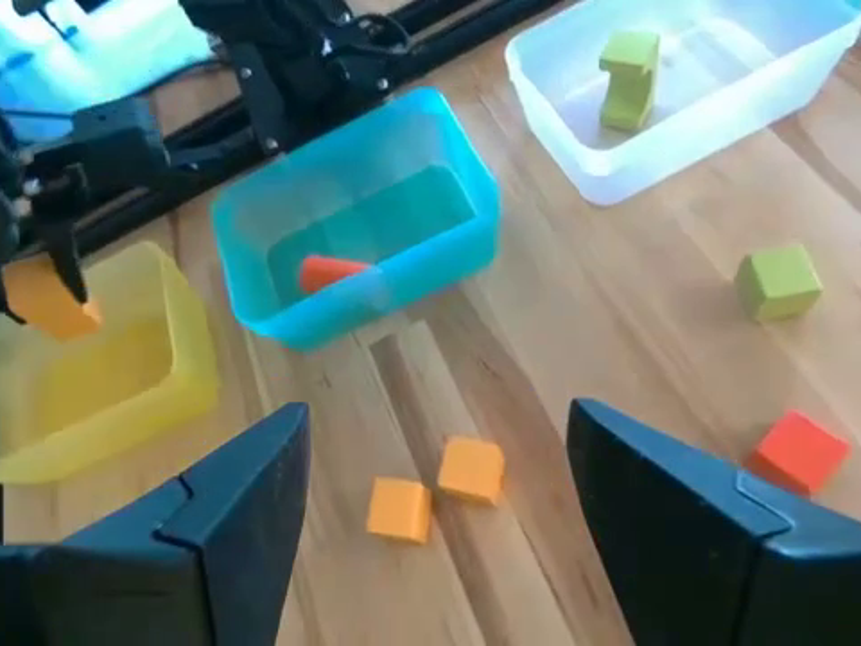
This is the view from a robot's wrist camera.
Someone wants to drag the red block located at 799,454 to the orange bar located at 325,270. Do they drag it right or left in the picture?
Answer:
left
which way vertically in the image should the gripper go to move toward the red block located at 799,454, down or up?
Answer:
down
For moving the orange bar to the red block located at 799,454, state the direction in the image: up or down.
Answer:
down
